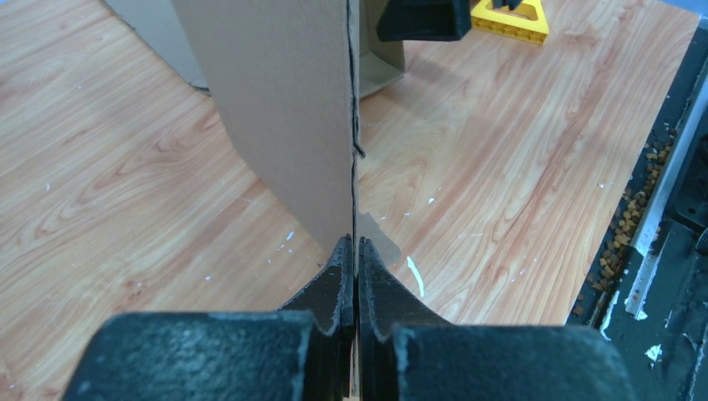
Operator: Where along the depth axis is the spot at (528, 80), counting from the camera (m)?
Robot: 0.404 m.
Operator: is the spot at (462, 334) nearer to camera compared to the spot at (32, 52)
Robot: Yep.
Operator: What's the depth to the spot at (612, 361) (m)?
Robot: 0.031 m.
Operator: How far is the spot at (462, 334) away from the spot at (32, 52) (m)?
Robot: 0.551 m.
